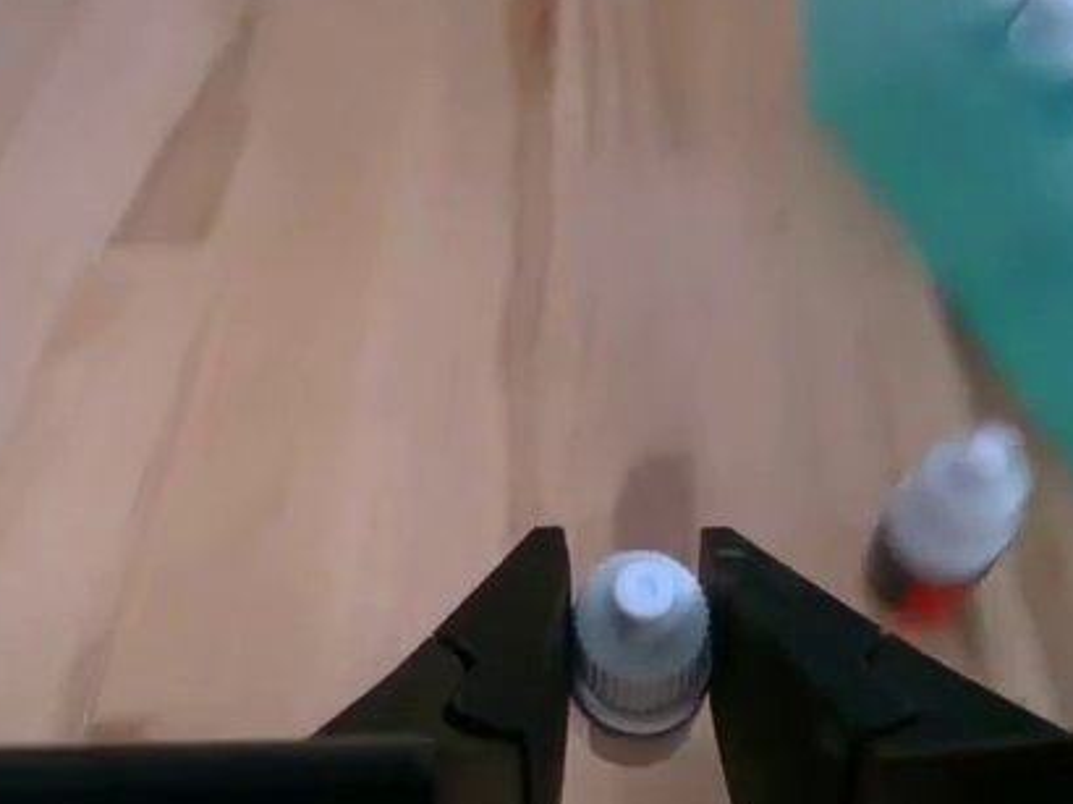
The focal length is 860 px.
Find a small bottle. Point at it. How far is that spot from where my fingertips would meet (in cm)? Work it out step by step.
Where the fingertips would meet: pixel (642, 563), depth ≈ 10.9 cm
Small bottle: pixel (953, 514), depth ≈ 12.5 cm
Ahead = object depth − fingertip depth = 12.5 − 10.9 = 1.6 cm
Right of the fingertips ≈ 4.7 cm
Down from the fingertips ≈ -0.4 cm
Distance = √(ahead² + right² + down²) = √(1.6² + 4.7² + (-0.4)²) = 5.0 cm
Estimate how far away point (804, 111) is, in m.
0.232
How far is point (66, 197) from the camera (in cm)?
25.5
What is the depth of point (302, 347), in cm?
21.1
